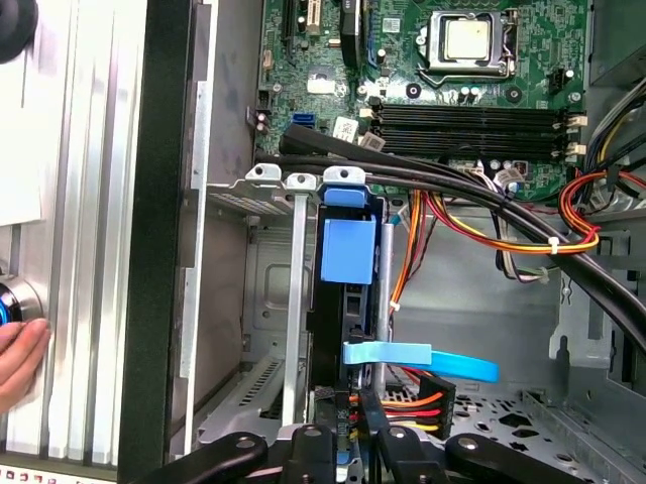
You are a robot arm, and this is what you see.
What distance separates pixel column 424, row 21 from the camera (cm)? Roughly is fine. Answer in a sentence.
Pixel column 424, row 21 has a depth from the camera of 31 centimeters.
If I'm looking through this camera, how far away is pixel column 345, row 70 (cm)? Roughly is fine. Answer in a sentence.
Pixel column 345, row 70 lies at roughly 31 centimeters from the camera.
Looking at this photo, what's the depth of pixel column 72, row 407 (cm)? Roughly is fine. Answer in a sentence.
The range from the camera to pixel column 72, row 407 is 34 centimeters.
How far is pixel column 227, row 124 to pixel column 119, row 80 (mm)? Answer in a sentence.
The Euclidean distance from pixel column 227, row 124 to pixel column 119, row 80 measures 163 millimeters.
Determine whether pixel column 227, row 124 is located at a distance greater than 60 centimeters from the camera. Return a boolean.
False
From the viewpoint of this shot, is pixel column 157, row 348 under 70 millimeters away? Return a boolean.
False
